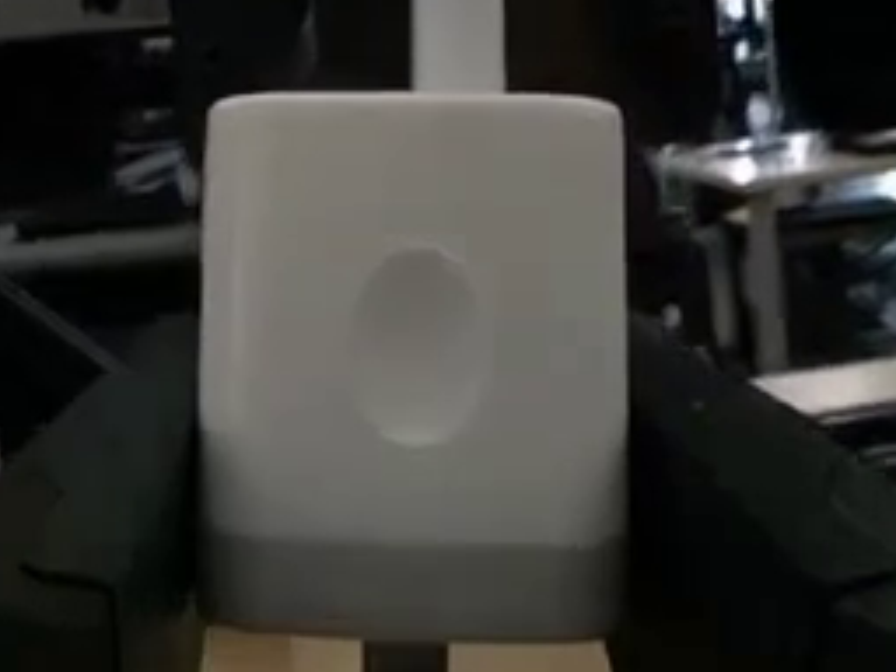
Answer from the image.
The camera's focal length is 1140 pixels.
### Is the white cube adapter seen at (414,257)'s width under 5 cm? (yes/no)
yes

